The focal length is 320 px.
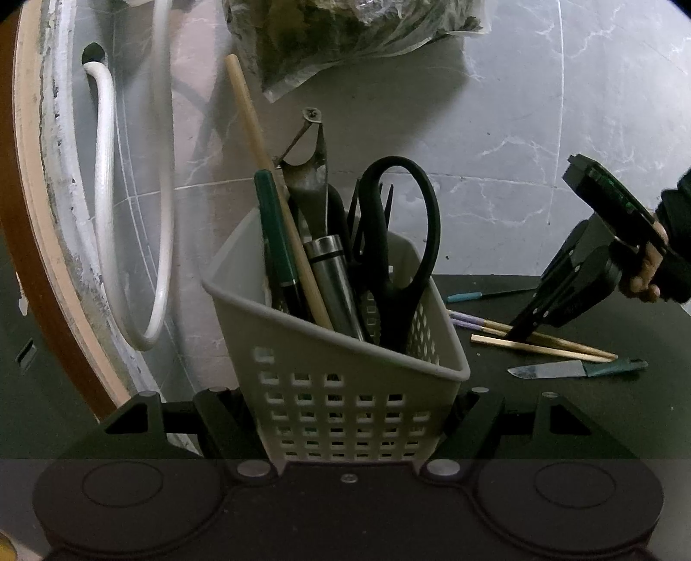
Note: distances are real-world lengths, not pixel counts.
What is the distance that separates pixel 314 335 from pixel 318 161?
0.10 metres

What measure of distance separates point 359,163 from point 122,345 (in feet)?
1.40

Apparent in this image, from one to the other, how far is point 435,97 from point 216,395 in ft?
1.26

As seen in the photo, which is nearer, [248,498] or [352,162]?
[248,498]

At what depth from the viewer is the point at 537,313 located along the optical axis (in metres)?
0.28

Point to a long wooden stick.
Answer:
(258, 143)

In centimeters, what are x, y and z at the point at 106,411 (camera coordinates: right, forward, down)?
(-43.1, 42.4, 20.0)

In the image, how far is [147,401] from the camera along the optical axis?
3.19 inches

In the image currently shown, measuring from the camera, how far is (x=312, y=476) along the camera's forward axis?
0.183ft

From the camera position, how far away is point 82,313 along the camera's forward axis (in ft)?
1.05

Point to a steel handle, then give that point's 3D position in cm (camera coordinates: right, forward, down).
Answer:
(332,276), at (-0.8, 14.8, -1.0)

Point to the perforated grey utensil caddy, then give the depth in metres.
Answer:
(345, 388), 0.095 metres

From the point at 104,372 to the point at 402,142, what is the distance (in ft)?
1.74

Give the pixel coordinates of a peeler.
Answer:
(309, 172)

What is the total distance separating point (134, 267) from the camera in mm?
413

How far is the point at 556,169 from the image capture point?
360 mm

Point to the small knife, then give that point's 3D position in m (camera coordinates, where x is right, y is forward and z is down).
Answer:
(574, 370), at (0.235, 0.272, 0.074)

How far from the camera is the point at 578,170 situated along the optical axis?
0.662 feet

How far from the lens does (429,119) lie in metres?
0.34

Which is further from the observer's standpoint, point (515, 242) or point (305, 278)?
point (515, 242)

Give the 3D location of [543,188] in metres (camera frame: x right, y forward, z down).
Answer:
(0.273, 0.376, -0.156)

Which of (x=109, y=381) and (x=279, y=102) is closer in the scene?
(x=279, y=102)
